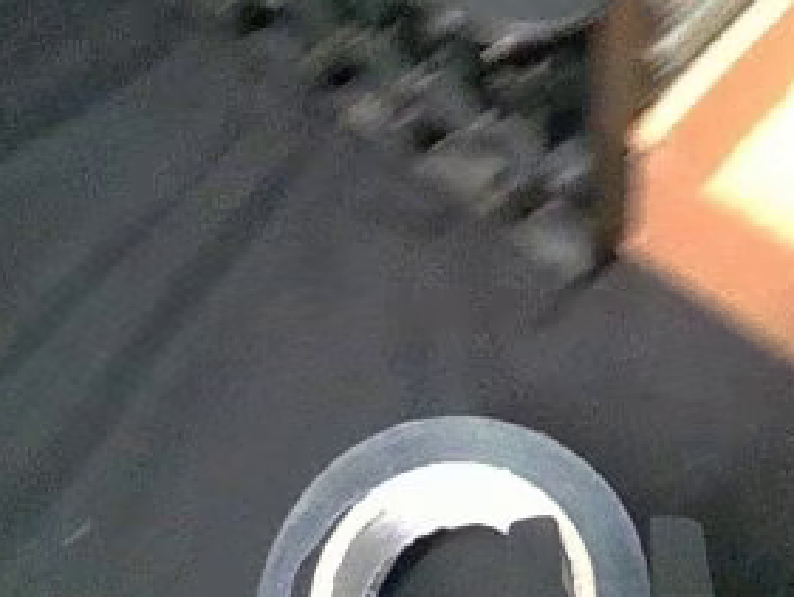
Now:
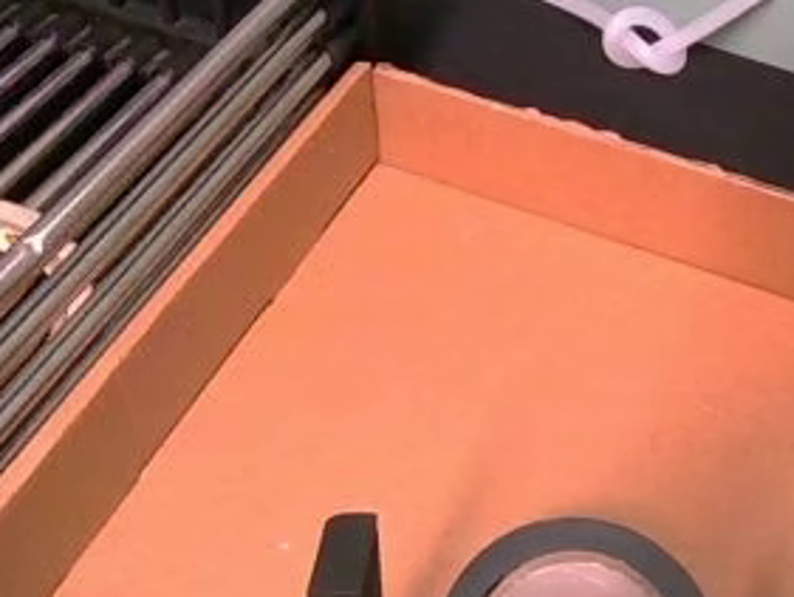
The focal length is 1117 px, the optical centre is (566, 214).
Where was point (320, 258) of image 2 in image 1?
out of view
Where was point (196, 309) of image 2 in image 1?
out of view
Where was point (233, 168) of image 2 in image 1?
out of view
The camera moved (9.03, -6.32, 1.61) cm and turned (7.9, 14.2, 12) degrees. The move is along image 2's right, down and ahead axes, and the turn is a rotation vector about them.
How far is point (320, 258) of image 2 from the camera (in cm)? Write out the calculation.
Same point in image 1: out of view, so can't triangulate
Estimated depth ≈ 33.3 cm
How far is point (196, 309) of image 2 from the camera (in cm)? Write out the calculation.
Same point in image 1: out of view, so can't triangulate
Estimated depth ≈ 28.2 cm
